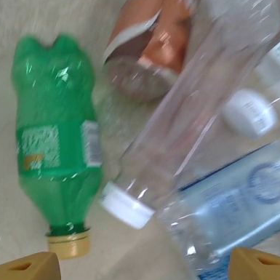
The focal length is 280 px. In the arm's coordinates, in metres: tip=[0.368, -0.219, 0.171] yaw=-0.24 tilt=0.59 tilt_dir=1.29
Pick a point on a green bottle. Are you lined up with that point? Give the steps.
Green bottle: pixel (55, 145)
Spot straight below the gripper: (138, 228)
Gap right in the picture ~ -0.056 m
Gap up in the picture ~ 0.054 m
Picture right, in the arm's axes = (cos(yaw), sin(yaw)) = (cos(-0.24), sin(-0.24)) = (0.971, -0.238)
Picture up, in the arm's axes = (-sin(yaw), cos(yaw)) = (0.238, 0.971)
Move = gap right * picture right + gap up * picture up = -0.056 * (0.971, -0.238) + 0.054 * (0.238, 0.971) = (-0.042, 0.066) m
Target = tip + move = (0.368, -0.219) + (-0.042, 0.066) = (0.326, -0.153) m
Distance to move = sqrt((-0.042)**2 + 0.066**2) = 0.078 m
Lined up (within 0.02 m)? 0.078 >= 0.02, so no
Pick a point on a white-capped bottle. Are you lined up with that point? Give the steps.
White-capped bottle: pixel (193, 124)
Spot straight below the gripper: (138, 228)
Gap right in the picture ~ 0.037 m
Gap up in the picture ~ 0.071 m
Picture right, in the arm's axes = (cos(yaw), sin(yaw)) = (cos(-0.24), sin(-0.24)) = (0.971, -0.238)
Picture up, in the arm's axes = (-sin(yaw), cos(yaw)) = (0.238, 0.971)
Move = gap right * picture right + gap up * picture up = 0.037 * (0.971, -0.238) + 0.071 * (0.238, 0.971) = (0.053, 0.060) m
Target = tip + move = (0.368, -0.219) + (0.053, 0.060) = (0.421, -0.159) m
Distance to move = sqrt(0.053**2 + 0.060**2) = 0.080 m
Lined up (within 0.02 m)? 0.080 >= 0.02, so no
